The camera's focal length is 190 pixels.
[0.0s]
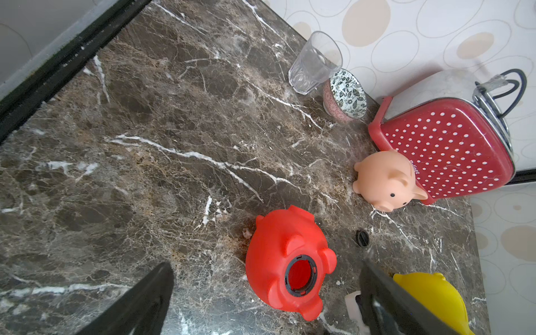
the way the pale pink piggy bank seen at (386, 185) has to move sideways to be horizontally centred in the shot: left.
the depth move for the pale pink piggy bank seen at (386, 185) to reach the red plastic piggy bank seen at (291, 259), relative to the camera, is closer
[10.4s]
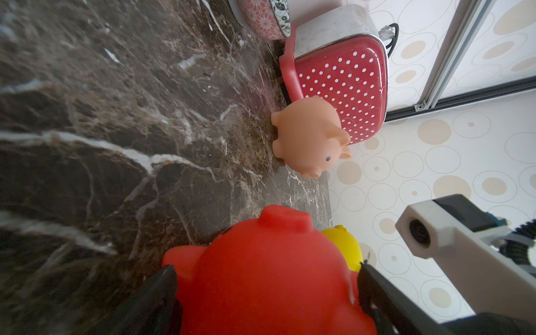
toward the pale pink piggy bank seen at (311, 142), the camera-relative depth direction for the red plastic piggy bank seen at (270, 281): farther
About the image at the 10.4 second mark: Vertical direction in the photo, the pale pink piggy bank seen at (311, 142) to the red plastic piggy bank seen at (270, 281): down.
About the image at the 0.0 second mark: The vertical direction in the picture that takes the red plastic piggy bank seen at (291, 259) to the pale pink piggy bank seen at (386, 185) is up.
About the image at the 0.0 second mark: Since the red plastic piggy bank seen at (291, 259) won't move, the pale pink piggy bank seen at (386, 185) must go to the left in the image to meet it.
